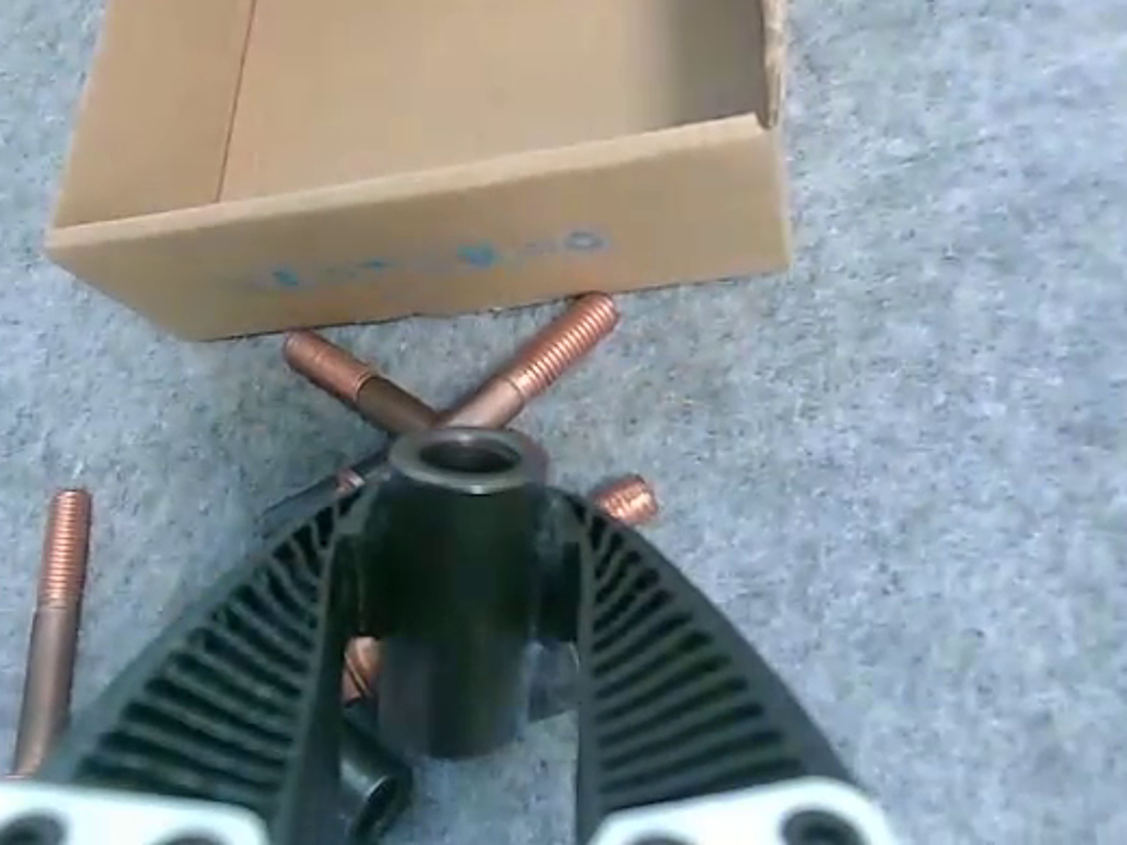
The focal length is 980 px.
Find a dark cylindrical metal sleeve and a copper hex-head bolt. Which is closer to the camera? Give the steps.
Dark cylindrical metal sleeve: pixel (460, 503), depth ≈ 11.0 cm
Copper hex-head bolt: pixel (50, 659), depth ≈ 22.2 cm
Compare the depths: 11.0 < 22.2
Answer: dark cylindrical metal sleeve
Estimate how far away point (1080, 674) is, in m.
0.16
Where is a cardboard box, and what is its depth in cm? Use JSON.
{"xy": [436, 59], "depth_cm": 26.3}
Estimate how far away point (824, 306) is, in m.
0.20
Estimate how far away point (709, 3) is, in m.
0.24
